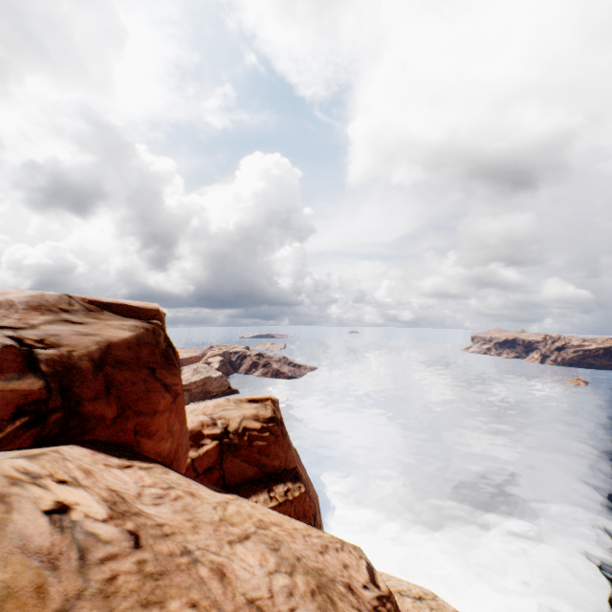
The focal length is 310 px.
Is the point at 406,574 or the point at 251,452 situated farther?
the point at 406,574

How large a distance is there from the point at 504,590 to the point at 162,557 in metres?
42.4

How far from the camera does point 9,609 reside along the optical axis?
8.95 ft

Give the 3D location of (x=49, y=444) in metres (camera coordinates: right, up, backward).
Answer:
(-5.17, -2.78, -6.16)

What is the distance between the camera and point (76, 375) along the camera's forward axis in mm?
7348

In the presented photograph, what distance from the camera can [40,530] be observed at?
11.8 feet

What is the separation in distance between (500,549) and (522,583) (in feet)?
15.2

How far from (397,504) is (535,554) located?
15994 millimetres

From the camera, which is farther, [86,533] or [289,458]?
[289,458]

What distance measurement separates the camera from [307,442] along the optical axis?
64938 millimetres

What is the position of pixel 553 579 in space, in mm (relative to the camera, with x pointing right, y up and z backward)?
(25850, -28650, -32000)

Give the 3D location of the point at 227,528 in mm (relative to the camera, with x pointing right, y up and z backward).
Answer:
(-1521, -4286, -5898)

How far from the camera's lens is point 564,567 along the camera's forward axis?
33562 millimetres

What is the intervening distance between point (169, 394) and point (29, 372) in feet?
12.0

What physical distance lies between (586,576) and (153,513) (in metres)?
49.2

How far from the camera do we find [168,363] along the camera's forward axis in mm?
10422

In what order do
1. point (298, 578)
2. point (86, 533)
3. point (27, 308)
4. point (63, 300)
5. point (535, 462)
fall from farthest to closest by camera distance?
point (535, 462), point (63, 300), point (27, 308), point (298, 578), point (86, 533)

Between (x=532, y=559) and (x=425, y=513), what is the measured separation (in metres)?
11.9

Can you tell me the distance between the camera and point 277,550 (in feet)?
20.0

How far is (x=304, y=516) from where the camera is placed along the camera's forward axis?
2152 centimetres

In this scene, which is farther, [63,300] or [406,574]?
[406,574]

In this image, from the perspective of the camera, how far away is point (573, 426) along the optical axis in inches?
2911

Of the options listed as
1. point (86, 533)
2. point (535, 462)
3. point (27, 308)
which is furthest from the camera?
point (535, 462)
